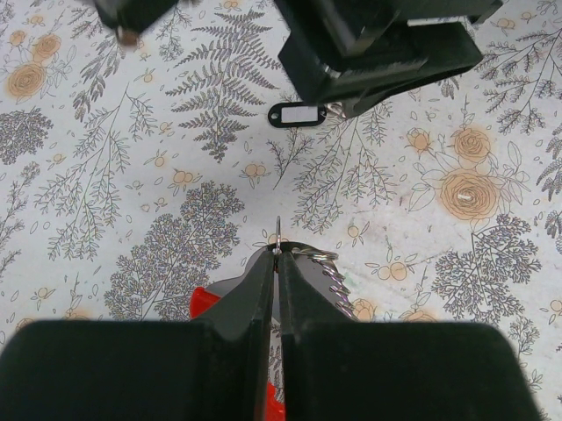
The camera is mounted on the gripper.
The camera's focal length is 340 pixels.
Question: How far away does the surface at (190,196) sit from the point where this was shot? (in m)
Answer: 0.272

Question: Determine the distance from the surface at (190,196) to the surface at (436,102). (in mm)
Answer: 211

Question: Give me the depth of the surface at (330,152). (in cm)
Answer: 26.9

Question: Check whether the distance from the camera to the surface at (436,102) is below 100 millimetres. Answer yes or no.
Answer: No.

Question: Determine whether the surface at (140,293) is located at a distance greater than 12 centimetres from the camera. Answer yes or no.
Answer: Yes.

